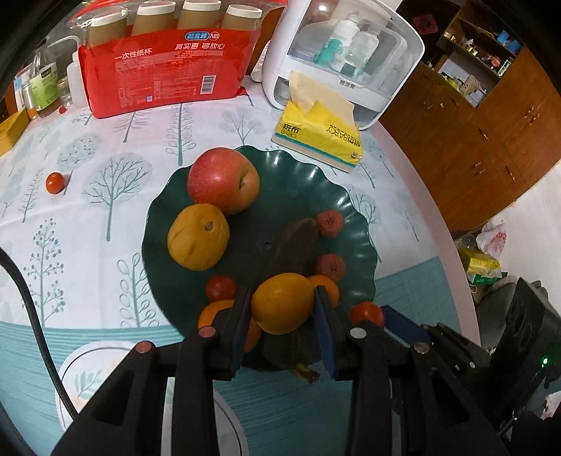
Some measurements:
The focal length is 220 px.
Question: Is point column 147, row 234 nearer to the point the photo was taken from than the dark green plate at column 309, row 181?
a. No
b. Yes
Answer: b

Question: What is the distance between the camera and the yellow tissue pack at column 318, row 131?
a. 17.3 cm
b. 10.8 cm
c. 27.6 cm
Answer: c

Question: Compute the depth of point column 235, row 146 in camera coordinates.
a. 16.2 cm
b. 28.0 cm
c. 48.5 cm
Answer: b

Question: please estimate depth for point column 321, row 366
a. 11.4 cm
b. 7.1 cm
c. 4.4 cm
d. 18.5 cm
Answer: d

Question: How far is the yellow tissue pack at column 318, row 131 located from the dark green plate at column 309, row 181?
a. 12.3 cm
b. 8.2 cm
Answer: b

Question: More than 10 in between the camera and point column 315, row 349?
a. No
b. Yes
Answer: a

